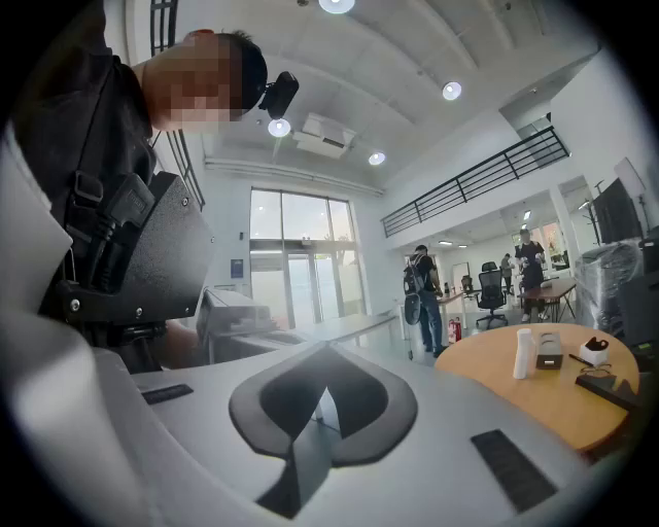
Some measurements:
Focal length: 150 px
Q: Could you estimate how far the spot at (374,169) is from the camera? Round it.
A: 281 in from the camera.
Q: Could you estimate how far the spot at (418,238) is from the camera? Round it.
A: 237 in from the camera.
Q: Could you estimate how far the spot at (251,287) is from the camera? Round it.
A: 187 in from the camera.
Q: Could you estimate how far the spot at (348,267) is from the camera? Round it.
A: 267 in from the camera.
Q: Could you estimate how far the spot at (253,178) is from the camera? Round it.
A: 204 in from the camera.
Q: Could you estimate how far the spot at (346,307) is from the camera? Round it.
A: 250 in from the camera.
